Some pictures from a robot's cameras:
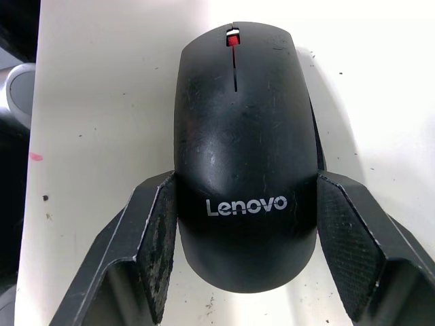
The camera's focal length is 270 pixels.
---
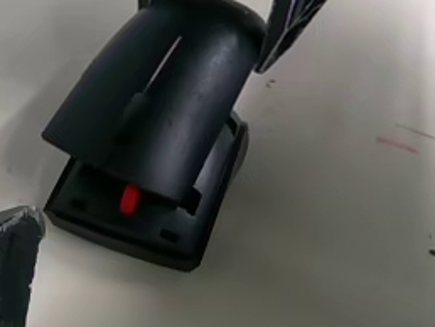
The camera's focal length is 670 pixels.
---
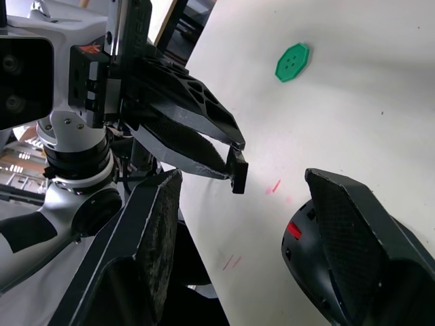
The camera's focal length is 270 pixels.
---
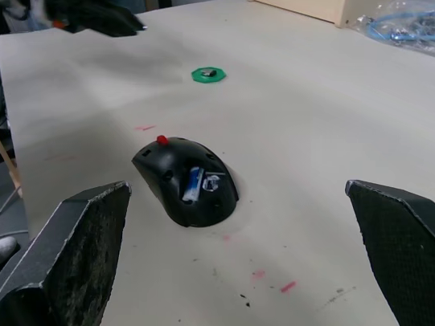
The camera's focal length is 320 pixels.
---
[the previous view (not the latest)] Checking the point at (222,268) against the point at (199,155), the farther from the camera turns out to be the point at (222,268).
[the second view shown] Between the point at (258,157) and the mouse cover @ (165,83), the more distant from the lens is the point at (258,157).
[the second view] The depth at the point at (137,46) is 24.3cm.
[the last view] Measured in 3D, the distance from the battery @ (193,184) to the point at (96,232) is 16.4cm.
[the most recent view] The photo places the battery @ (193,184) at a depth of 23.7cm.
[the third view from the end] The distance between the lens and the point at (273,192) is 27.4cm.
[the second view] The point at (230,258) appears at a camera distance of 23.8cm.
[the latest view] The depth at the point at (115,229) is 8.6cm.
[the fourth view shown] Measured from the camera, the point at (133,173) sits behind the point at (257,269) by 8.2cm.
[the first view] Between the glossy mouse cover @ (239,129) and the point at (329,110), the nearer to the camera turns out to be the glossy mouse cover @ (239,129).
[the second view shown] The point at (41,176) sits 25.0cm from the camera.
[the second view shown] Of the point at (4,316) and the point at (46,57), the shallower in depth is the point at (4,316).
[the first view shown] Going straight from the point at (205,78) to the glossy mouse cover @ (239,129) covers 2.6cm.
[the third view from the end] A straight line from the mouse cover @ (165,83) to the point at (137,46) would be 2.2cm long.
